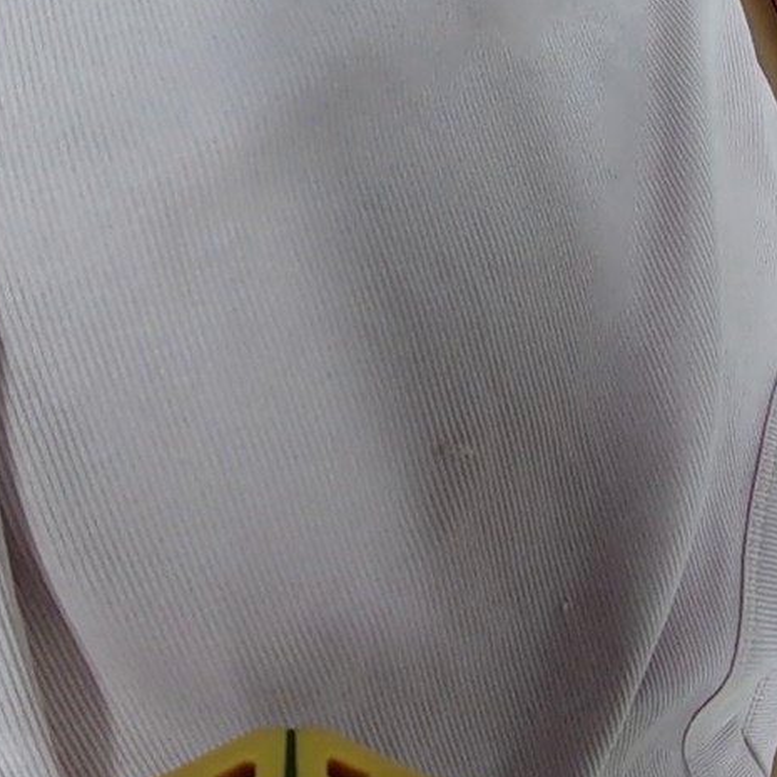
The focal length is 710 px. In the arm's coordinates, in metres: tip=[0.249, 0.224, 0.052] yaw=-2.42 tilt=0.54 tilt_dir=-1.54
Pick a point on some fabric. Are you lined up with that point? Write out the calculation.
Fabric: at (249, 288)
Going straight down, the gripper lands at: (244, 636)
Error right in the image ≈ 0.002 m
Error up in the image ≈ 0.064 m
Image right, in the arm's axes = (cos(yaw), sin(yaw)) = (cos(-2.42), sin(-2.42)) = (-0.751, -0.661)
Image up, in the arm's axes = (-sin(yaw), cos(yaw)) = (0.661, -0.751)
Move = error right × image right + error up × image up = 0.002 × (-0.751, -0.661) + 0.064 × (0.661, -0.751) = (0.041, -0.049) m
New position = tip + move = (0.249, 0.224) + (0.041, -0.049) = (0.290, 0.175) m
Length of the move = √(0.041² + (-0.049)²) = 0.064 m
Lined up (within 0.02 m)? 0.064 ≥ 0.02, so no
